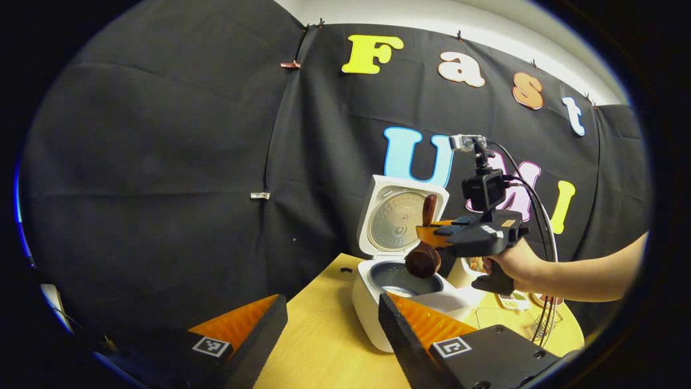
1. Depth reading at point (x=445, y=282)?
46 centimetres
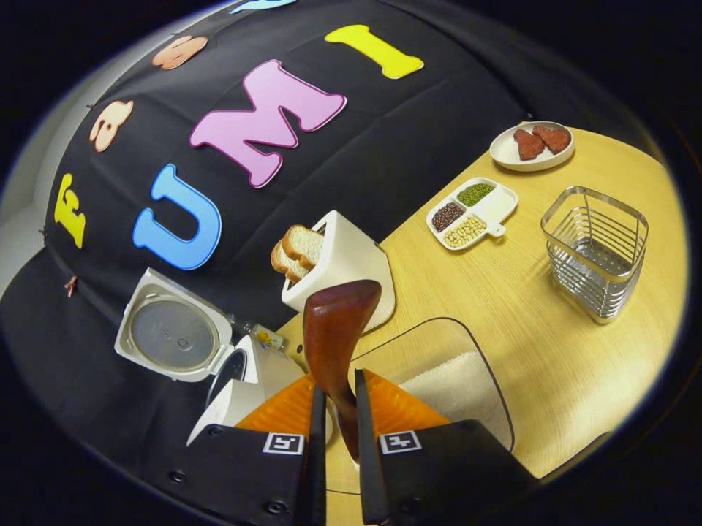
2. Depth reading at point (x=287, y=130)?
48 centimetres
